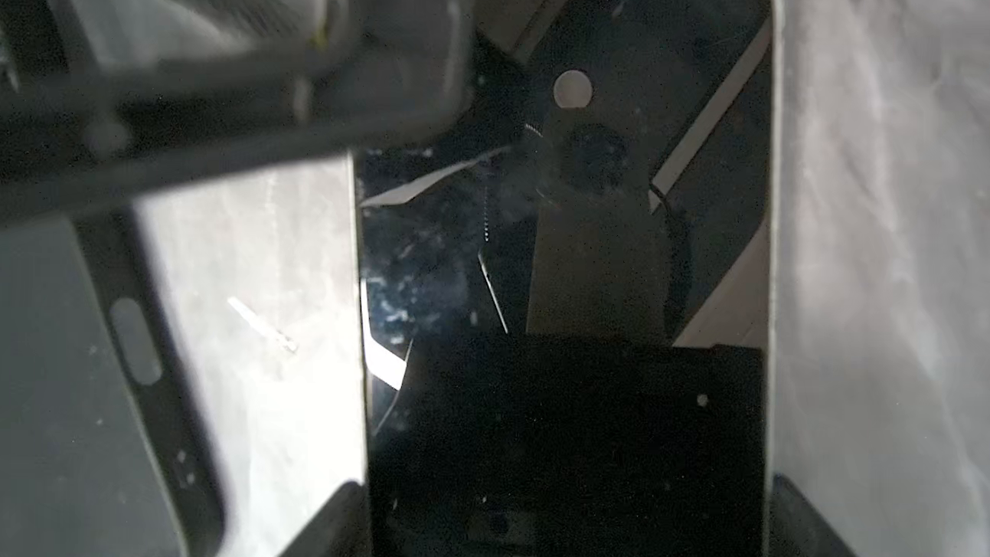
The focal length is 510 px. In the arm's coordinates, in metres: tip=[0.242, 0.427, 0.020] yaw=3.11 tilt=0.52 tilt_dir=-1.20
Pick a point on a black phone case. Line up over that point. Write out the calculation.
Black phone case: pixel (28, 404)
Spot straight below the gripper: (554, 499)
Gap right in the image ≈ -0.131 m
Gap up in the image ≈ 0.007 m
Image right, in the arm's axes = (cos(yaw), sin(yaw)) = (cos(3.11), sin(3.11)) = (-1.000, 0.032)
Image up, in the arm's axes = (-sin(yaw), cos(yaw)) = (-0.032, -1.000)
Move = gap right * image right + gap up * image up = -0.131 * (-1.000, 0.032) + 0.007 * (-0.032, -1.000) = (0.131, -0.011) m
Target = tip + move = (0.242, 0.427) + (0.131, -0.011) = (0.373, 0.416) m
Distance to move = sqrt(0.131^2 + (-0.011)^2) = 0.131 m
Lined up to begin with (within 0.02 m)? 0.131 >= 0.02, so no
